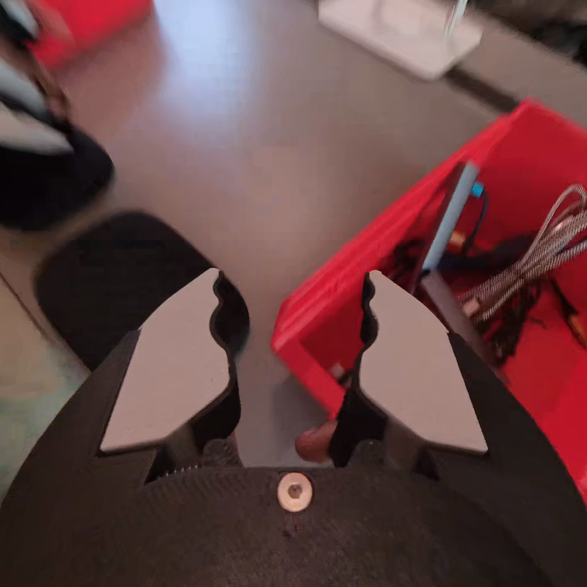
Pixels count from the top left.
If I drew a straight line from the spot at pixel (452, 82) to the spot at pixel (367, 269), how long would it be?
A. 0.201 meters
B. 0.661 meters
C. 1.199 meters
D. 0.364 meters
D.
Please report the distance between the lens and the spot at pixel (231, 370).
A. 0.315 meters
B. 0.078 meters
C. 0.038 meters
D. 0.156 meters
B.
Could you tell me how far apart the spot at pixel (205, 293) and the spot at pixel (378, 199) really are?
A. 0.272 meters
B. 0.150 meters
A.
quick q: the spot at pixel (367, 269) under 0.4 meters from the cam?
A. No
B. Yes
B.
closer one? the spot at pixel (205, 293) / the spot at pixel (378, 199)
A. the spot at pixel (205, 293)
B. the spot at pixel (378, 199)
A.
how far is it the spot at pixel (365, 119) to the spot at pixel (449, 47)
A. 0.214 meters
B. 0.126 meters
A.
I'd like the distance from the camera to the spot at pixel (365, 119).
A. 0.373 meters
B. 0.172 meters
A.
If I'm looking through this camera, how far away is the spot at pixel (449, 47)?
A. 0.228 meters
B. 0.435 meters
B.
